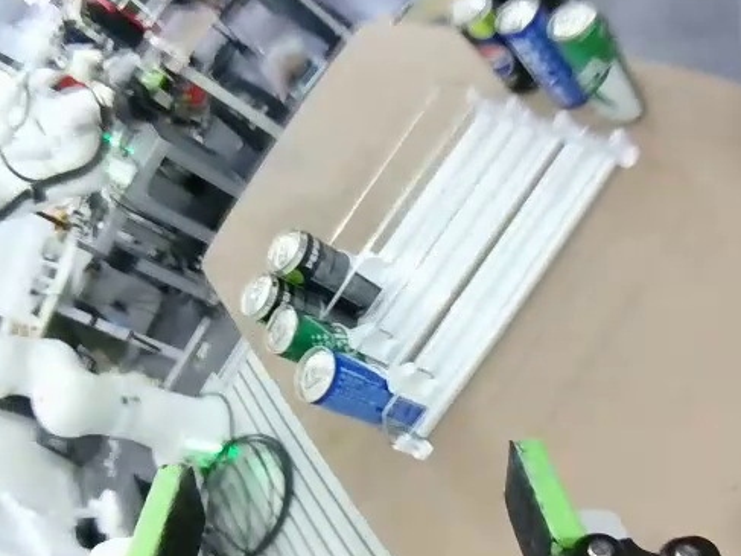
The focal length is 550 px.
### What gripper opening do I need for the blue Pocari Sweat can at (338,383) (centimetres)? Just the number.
5.0

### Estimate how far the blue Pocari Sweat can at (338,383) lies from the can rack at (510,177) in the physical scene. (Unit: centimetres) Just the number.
30.2

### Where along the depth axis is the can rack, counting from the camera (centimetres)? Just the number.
58.8

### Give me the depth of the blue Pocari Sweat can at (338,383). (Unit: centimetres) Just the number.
46.7

